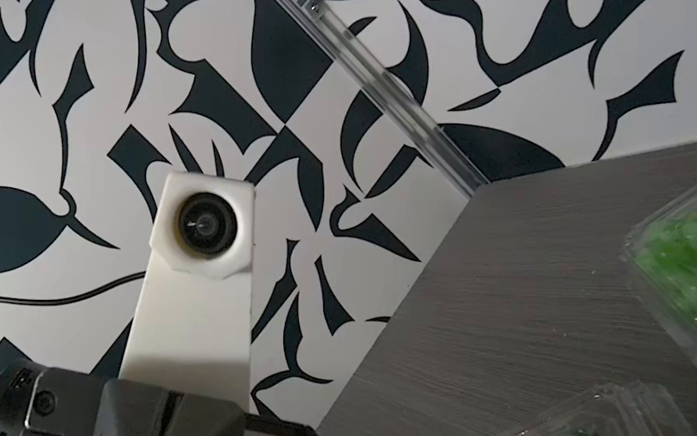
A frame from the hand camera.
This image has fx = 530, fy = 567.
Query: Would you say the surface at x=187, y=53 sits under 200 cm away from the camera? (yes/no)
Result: yes
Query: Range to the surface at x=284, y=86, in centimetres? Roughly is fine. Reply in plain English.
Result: Roughly 82 cm.
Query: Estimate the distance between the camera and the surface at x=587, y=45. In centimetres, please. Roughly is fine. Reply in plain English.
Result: Close to 66 cm.
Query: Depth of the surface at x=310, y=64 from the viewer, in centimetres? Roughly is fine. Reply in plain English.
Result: 85 cm or so.
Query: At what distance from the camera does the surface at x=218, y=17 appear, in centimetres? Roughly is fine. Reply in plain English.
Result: About 78 cm from the camera.
